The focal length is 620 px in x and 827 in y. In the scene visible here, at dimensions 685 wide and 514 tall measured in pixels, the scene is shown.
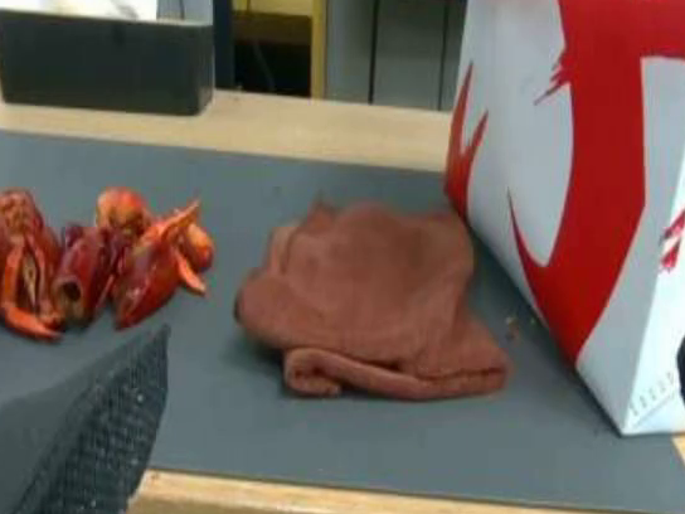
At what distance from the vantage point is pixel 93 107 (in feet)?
2.464

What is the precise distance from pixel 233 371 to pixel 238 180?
0.273 metres

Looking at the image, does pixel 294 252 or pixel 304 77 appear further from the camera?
pixel 304 77

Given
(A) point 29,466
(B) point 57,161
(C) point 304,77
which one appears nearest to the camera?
(A) point 29,466

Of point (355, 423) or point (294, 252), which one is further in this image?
point (294, 252)

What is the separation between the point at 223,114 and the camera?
0.776 m

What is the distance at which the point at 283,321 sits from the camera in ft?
1.008

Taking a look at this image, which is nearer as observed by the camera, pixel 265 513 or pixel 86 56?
pixel 265 513

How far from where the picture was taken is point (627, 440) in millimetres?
284

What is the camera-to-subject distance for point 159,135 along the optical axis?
67.8 centimetres

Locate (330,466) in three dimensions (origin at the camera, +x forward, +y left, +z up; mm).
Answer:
(259, 5, -68)

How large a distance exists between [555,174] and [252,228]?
0.774 feet

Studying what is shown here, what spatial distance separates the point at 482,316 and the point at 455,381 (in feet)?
0.266

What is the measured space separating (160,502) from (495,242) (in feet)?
0.853

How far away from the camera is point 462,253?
0.391m

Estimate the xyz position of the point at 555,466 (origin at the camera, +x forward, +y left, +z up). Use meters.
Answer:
(0.266, -0.097, -0.071)

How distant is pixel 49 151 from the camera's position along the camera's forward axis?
59.7 centimetres

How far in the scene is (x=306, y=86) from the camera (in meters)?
2.645

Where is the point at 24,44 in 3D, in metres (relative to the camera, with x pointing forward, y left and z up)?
(0.727, 0.362, 0.181)

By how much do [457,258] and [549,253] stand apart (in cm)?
6.2

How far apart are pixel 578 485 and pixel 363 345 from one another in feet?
0.364

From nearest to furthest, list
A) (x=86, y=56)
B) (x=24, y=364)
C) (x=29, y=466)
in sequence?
(x=29, y=466), (x=24, y=364), (x=86, y=56)

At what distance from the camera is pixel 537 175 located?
1.143 ft
